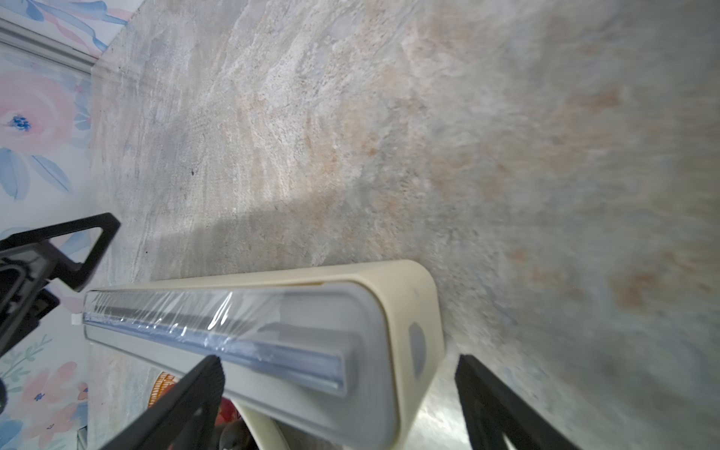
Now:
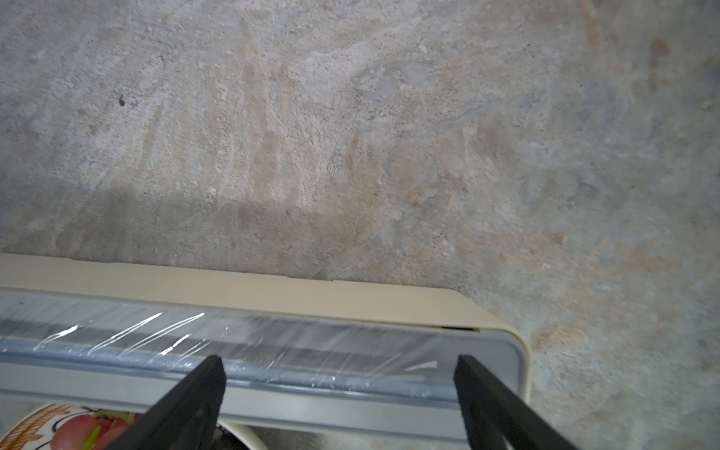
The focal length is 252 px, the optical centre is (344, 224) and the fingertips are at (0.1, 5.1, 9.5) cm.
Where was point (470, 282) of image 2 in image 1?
[465, 221]
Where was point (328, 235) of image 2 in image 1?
[305, 216]
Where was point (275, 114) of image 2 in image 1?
[256, 133]
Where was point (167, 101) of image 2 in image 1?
[208, 160]
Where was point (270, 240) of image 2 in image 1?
[269, 236]
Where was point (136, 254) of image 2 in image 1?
[208, 271]
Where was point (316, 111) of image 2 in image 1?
[279, 114]
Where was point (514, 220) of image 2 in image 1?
[507, 109]
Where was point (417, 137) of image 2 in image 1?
[358, 83]
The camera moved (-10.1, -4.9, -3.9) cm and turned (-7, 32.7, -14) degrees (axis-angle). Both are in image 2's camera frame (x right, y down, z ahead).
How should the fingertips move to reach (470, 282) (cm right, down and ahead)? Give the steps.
In image 1: (465, 221)
Lens distortion: small
Without the rotation = (465, 221) rotated by (7, -32.7, 14) degrees = (315, 201)
Parallax in x = 315 - 470 = -155 px
Pixels from centre = 315 - 344 = -29 px
Depth = (focal length * move right - pixels from centre * move ahead) / parallax = (252 * (-10.1) - (-29) * (-3.9)) / (-155) = (-2545.2 - 113.1) / (-155) = -2658.3 / (-155) = 17.2 cm
Right of the camera ≈ 8.6 cm
Down from the camera ≈ 3.7 cm
Offset = (right, down, depth) - fingertips = (8.6, 3.7, 17.2) - (0.1, 5.1, 9.5) = (8.5, -1.4, 7.7) cm
If I closed now, would that point be between the fingertips? no
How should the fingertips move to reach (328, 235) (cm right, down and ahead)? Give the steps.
In image 1: (305, 216)
Lens distortion: small
Without the rotation = (305, 216) rotated by (7, -32.7, 14) degrees = (130, 142)
Parallax in x = 130 - 328 = -198 px
Pixels from centre = 130 - 344 = -214 px
Depth = (focal length * move right - pixels from centre * move ahead) / parallax = (252 * (-10.1) - (-214) * (-3.9)) / (-198) = (-2545.2 - 834.6) / (-198) = -3379.8 / (-198) = 17.1 cm
Right of the camera = (x - centre x) * depth / focal length = (328 - 344) * 17.1 / 252 = -1.1 cm
Down from the camera = (y - centre y) * depth / focal length = (235 - 224) * 17.1 / 252 = 0.7 cm
Offset = (right, down, depth) - fingertips = (-1.1, 0.7, 17.1) - (0.1, 5.1, 9.5) = (-1.2, -4.4, 7.6) cm
If I closed now, would that point be between the fingertips? no
